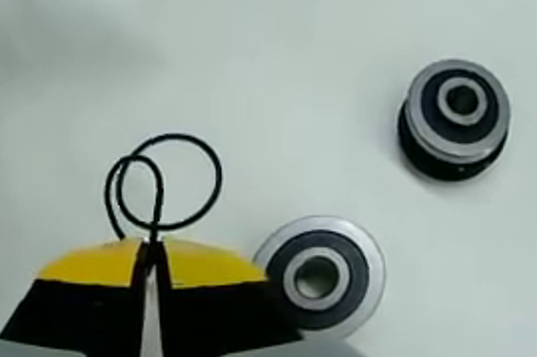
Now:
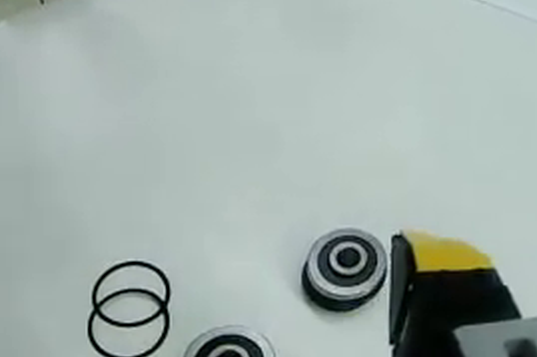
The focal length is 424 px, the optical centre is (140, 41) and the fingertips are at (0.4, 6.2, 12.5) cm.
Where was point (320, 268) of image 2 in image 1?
[426, 116]
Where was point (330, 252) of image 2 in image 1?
[436, 93]
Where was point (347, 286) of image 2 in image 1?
[465, 142]
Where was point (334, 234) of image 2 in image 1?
[435, 68]
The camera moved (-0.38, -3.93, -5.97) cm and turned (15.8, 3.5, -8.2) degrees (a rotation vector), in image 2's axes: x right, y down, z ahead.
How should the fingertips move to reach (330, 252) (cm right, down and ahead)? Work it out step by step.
Match in image 1: (436, 93)
Lens distortion: too large to triangulate
Estimated depth ≈ 17.6 cm
Right of the camera ≈ 9.4 cm
Down from the camera ≈ 10.5 cm
From the fingertips = (right, down, depth) - fingertips = (9.4, 10.5, 17.6) - (0.4, 6.2, 12.5) = (9.0, 4.3, 5.1) cm
If I closed now, would that point be between the fingertips? no
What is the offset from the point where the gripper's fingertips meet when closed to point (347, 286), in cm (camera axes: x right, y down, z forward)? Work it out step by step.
Match in image 1: (465, 142)
Lens distortion: too large to triangulate
Estimated depth ≈ 15.7 cm
Right of the camera ≈ 9.7 cm
Down from the camera ≈ 11.5 cm
From the fingertips = (right, down, depth) - fingertips = (9.7, 11.5, 15.7) - (0.4, 6.2, 12.5) = (9.3, 5.3, 3.2) cm
If I closed now, would that point be between the fingertips? no
